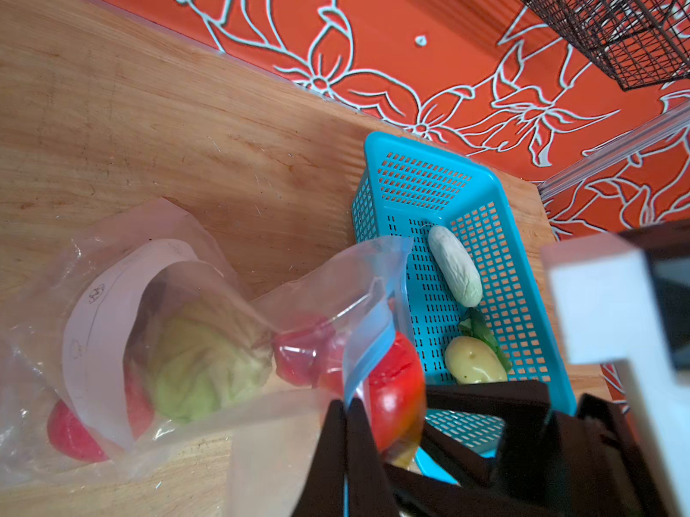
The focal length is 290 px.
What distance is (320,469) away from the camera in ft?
0.222

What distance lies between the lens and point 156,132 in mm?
337

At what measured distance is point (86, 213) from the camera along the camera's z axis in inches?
10.97

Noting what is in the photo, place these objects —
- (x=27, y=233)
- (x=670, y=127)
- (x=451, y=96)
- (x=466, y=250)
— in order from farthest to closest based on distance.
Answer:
(x=670, y=127) > (x=451, y=96) > (x=466, y=250) > (x=27, y=233)

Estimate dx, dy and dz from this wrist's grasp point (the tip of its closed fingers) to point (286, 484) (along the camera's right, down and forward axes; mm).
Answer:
(-50, 137, 165)

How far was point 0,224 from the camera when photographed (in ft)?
0.811

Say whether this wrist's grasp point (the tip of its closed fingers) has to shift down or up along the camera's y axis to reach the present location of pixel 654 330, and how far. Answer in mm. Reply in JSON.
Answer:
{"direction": "up", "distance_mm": 31}

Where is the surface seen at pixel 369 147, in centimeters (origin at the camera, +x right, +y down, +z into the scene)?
(3.0, -12.6, 34.8)

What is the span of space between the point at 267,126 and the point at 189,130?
10.6cm

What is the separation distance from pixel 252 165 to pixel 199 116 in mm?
86

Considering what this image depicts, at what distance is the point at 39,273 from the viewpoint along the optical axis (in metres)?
0.249

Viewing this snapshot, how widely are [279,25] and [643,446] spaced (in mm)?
532

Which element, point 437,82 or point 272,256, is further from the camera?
point 437,82

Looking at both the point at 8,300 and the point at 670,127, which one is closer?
the point at 8,300

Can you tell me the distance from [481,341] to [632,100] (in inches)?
23.25

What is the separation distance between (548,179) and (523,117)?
280 millimetres

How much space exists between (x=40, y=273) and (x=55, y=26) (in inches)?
10.88

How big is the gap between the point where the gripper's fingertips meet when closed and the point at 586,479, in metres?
0.084

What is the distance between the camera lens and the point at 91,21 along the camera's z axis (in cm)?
34.2

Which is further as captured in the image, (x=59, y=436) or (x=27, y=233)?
(x=27, y=233)

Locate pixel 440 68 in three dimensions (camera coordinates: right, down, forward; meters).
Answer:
(0.165, -0.308, 0.494)

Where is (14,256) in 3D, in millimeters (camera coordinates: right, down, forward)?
(-281, -2, 245)

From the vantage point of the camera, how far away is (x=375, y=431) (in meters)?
0.115

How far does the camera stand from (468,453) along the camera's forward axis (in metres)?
0.157

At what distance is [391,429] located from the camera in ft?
0.389

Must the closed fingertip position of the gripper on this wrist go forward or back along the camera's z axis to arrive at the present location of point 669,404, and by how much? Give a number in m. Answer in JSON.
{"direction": "back", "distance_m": 0.023}

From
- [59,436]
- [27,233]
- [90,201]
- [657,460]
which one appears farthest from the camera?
[90,201]
